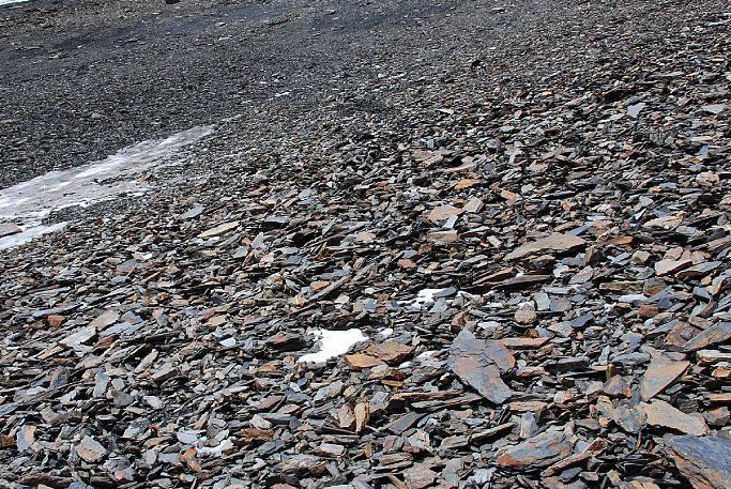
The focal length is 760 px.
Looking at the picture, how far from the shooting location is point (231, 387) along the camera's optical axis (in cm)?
605

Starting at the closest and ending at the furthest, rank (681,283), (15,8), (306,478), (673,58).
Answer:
(306,478), (681,283), (673,58), (15,8)

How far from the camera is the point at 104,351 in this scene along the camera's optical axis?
7192 mm

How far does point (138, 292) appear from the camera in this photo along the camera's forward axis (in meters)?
8.41

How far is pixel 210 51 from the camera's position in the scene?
24.8m

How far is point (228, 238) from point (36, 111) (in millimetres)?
13591

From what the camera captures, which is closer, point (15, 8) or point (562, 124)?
point (562, 124)

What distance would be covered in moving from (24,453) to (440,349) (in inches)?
132

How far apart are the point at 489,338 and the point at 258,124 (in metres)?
11.8

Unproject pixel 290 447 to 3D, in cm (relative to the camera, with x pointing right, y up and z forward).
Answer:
(-52, -139, 513)

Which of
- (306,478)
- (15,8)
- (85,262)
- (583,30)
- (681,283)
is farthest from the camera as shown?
(15,8)

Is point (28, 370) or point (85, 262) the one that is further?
point (85, 262)

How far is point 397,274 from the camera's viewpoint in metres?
7.45

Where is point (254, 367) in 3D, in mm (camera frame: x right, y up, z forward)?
(-946, -1040, 6334)

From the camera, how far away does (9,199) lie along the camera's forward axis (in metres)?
15.1

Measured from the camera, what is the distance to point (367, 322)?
22.1 feet

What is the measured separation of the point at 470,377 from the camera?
537cm

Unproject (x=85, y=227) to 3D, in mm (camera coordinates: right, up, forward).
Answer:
(-4514, 276, 11846)

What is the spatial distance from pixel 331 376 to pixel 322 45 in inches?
756

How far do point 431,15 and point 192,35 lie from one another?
873cm

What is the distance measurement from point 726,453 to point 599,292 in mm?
2264

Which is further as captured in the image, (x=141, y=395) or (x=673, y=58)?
(x=673, y=58)

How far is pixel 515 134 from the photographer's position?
34.6 feet
